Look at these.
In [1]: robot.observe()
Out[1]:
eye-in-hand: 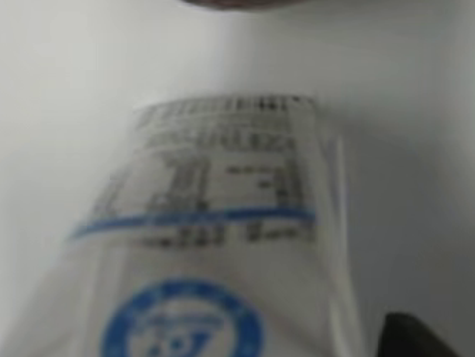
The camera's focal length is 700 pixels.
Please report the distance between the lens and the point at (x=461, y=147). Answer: The camera is separated from the point at (x=461, y=147) by 129 mm.
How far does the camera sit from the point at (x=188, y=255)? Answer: From the viewpoint of this photo, the point at (x=188, y=255) is 79 mm away.
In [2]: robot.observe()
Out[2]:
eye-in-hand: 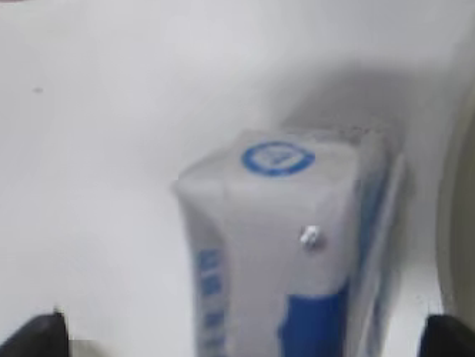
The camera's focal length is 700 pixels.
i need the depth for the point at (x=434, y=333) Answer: The point at (x=434, y=333) appears at a camera distance of 109 mm.
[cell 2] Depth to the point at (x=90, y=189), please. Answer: The point at (x=90, y=189) lies at roughly 238 mm from the camera.
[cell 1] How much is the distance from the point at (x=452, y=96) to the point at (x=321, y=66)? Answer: The straight-line distance between the point at (x=452, y=96) and the point at (x=321, y=66) is 24 mm.
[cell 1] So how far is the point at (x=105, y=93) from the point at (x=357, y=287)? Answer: Measured in 3D, the distance from the point at (x=105, y=93) to the point at (x=357, y=287) is 62 mm.
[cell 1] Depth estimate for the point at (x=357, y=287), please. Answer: The camera is separated from the point at (x=357, y=287) by 140 mm.
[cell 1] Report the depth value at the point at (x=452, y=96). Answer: The camera sees the point at (x=452, y=96) at a depth of 126 mm.
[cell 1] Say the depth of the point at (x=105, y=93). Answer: The point at (x=105, y=93) appears at a camera distance of 131 mm.
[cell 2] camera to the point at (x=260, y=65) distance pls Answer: From the lens, the point at (x=260, y=65) is about 220 mm away.
